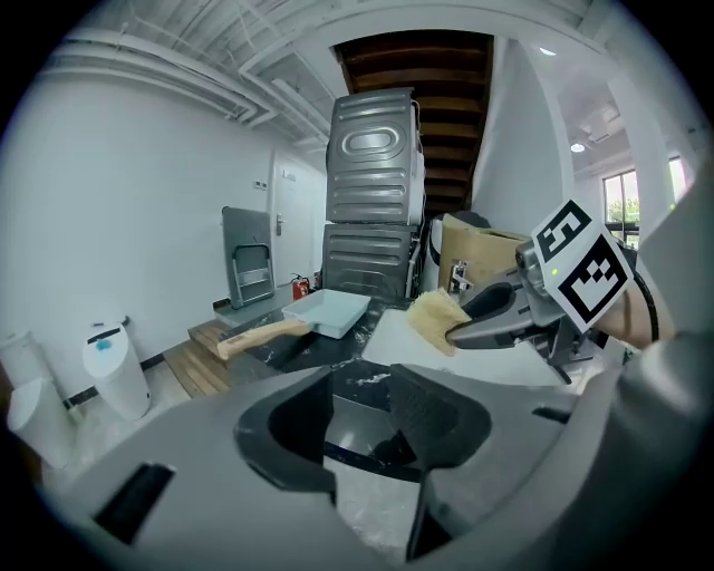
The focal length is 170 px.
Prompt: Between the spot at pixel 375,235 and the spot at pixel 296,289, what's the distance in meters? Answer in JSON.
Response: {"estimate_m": 0.80}

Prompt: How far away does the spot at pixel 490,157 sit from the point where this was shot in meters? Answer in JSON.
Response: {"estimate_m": 1.30}

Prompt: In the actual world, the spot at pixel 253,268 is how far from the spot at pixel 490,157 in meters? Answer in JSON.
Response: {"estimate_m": 2.98}

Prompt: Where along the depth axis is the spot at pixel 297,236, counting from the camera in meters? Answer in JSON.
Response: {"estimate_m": 2.76}

